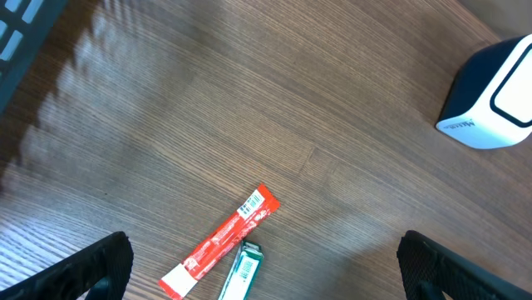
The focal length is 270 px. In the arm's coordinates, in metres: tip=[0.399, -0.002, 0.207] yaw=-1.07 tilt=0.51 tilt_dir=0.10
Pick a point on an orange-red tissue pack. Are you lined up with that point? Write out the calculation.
Orange-red tissue pack: pixel (261, 204)
Where the gripper would land: (224, 182)
Offset right in the picture ≈ 0.043 m
Offset up in the picture ≈ -0.026 m
Picture right, in the arm's axes = (cos(yaw), sin(yaw)) = (cos(-1.07), sin(-1.07)) = (0.480, -0.877)
Picture up, in the arm's axes = (-sin(yaw), cos(yaw)) = (0.877, 0.480)
Move = offset right · picture right + offset up · picture up = 0.043 · (0.480, -0.877) + (-0.026) · (0.877, 0.480) = (-0.002, -0.050) m
Goal = tip + move = (0.399, -0.002) + (-0.002, -0.050) = (0.397, -0.052) m
Length of the move = √((-0.002)² + (-0.050)²) = 0.050 m
Lined up (within 0.02 m)? 0.050 ≥ 0.02, so no
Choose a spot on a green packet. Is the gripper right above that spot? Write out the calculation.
Green packet: pixel (248, 259)
Where the gripper would land: (224, 182)
Offset right in the picture ≈ 0.023 m
Offset up in the picture ≈ -0.077 m
Picture right, in the arm's axes = (cos(yaw), sin(yaw)) = (cos(-1.07), sin(-1.07)) = (0.480, -0.877)
Picture up, in the arm's axes = (-sin(yaw), cos(yaw)) = (0.877, 0.480)
Move = offset right · picture right + offset up · picture up = 0.023 · (0.480, -0.877) + (-0.077) · (0.877, 0.480) = (-0.056, -0.057) m
Goal = tip + move = (0.399, -0.002) + (-0.056, -0.057) = (0.343, -0.059) m
Length of the move = √((-0.056)² + (-0.057)²) = 0.080 m
Lined up (within 0.02 m)? 0.080 ≥ 0.02, so no
